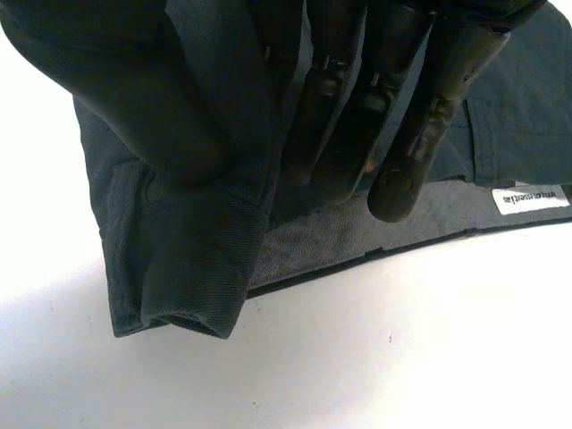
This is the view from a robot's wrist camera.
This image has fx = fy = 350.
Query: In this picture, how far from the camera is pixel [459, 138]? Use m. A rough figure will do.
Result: Roughly 0.23 m from the viewpoint.
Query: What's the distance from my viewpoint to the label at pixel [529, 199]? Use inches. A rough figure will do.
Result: Looks like 9 in.
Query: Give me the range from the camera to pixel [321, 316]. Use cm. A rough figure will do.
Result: About 16 cm.
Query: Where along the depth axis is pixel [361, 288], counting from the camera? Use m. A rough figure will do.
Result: I'd say 0.17 m.
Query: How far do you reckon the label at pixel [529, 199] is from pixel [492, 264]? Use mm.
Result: Somewhere around 67 mm.
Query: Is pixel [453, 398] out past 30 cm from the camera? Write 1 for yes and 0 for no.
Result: 0
